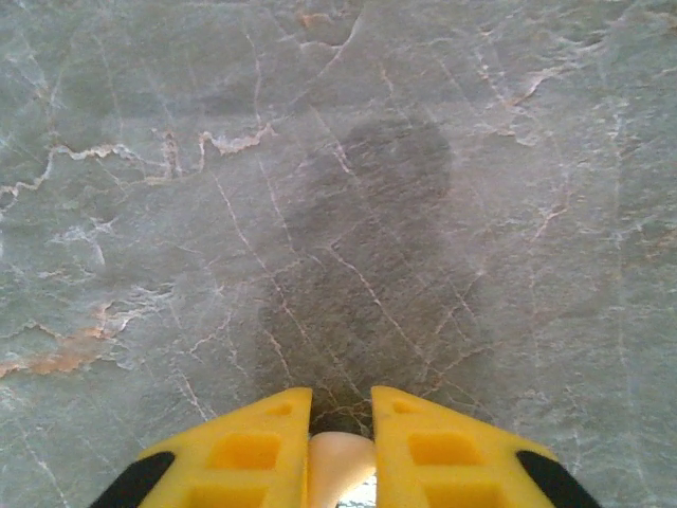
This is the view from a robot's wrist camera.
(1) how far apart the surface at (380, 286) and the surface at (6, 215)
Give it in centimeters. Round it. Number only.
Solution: 9
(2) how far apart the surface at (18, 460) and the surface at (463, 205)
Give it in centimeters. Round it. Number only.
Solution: 13
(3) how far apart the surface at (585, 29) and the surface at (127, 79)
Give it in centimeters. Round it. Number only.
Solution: 9
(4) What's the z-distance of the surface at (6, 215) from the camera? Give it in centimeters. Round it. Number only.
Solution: 9
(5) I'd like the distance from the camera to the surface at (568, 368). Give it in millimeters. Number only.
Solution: 89
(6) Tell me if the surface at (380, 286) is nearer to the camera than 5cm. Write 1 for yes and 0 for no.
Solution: 0
